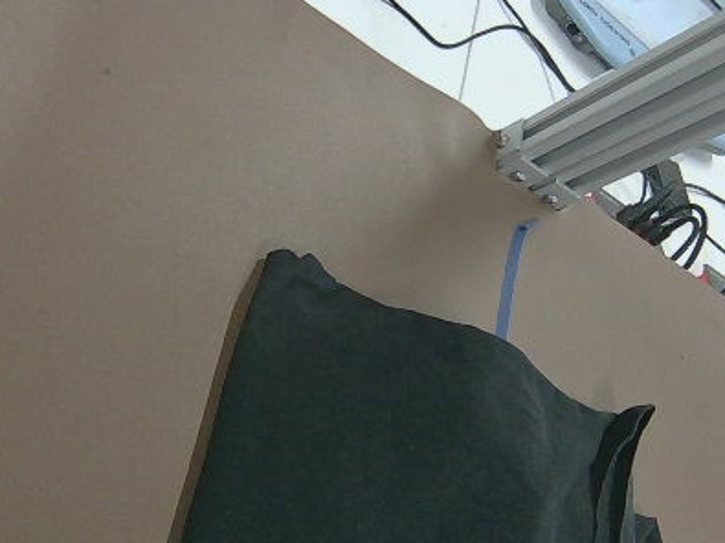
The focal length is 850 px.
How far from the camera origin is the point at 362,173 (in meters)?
0.508

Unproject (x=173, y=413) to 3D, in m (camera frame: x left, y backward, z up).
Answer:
(0.088, -0.396, -0.066)

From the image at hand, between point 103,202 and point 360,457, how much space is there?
0.600 ft

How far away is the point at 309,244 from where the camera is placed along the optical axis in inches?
18.50

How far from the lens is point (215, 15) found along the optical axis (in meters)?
0.476

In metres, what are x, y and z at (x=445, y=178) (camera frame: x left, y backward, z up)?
(-0.053, -0.547, 0.059)

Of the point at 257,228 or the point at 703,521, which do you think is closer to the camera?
the point at 257,228

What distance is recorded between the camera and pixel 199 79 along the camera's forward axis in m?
0.458

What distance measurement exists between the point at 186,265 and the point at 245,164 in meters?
0.070

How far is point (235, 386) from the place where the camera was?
41.6 centimetres

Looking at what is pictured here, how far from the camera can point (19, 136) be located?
1.279 ft

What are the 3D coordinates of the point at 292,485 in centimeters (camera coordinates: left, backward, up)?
(3.4, -41.9, -10.6)

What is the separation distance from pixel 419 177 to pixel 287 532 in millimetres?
235

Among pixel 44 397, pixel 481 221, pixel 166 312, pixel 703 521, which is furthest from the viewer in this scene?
pixel 703 521

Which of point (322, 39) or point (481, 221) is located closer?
point (322, 39)

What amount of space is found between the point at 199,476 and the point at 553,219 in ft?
1.058

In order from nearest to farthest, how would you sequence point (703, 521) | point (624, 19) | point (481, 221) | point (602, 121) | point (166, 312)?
point (166, 312)
point (602, 121)
point (481, 221)
point (703, 521)
point (624, 19)

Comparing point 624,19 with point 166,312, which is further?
point 624,19

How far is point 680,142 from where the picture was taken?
0.512 meters

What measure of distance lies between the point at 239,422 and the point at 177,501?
48 millimetres

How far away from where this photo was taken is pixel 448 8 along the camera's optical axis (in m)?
0.768

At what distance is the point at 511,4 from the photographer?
2.707 ft

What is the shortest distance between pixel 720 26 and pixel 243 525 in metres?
0.353
